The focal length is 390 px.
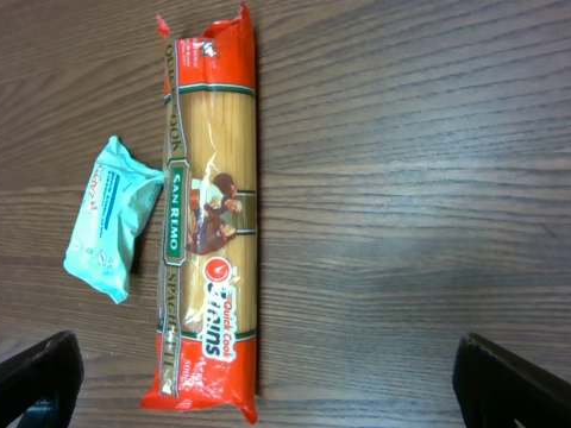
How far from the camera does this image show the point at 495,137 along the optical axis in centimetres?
25.1

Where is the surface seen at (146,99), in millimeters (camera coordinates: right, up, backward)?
(-127, 105, -347)

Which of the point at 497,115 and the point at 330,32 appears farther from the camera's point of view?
the point at 330,32

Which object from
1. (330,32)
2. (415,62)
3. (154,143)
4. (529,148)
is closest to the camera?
(529,148)

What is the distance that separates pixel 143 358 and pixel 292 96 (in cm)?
26.4

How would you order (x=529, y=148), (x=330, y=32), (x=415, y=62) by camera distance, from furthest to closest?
(x=330, y=32) > (x=415, y=62) > (x=529, y=148)

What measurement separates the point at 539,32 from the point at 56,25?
1.417 feet

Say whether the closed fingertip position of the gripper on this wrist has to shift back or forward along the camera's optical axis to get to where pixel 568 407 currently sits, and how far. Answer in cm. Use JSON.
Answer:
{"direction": "back", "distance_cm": 3.2}

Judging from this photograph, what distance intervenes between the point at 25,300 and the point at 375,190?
382 millimetres

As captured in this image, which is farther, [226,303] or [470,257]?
[226,303]

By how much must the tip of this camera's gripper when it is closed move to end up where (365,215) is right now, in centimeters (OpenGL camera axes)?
(6.2, 3.3, -18.3)

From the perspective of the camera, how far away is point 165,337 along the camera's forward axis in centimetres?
28.8

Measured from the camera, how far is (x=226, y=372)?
0.907 ft

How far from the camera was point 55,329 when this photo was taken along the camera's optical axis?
0.384 metres

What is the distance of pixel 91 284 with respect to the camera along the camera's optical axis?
0.340m

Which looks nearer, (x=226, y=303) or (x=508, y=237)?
(x=508, y=237)

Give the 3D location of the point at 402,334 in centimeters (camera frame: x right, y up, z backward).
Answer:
(8.0, -8.3, -26.9)

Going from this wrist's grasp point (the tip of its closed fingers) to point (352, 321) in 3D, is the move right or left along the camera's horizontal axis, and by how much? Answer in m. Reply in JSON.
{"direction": "right", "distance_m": 0.053}

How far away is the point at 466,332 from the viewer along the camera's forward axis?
25.5 cm

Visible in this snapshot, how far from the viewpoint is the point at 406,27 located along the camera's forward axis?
0.271 metres

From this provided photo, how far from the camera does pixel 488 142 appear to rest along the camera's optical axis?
252 millimetres

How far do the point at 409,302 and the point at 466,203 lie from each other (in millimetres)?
76

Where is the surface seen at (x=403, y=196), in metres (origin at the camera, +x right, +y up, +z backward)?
(0.081, 0.012, -0.270)

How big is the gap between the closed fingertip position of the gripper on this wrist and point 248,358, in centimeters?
20.3

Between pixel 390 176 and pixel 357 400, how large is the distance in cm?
16.1

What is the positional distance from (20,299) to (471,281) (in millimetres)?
437

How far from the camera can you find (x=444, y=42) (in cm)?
26.2
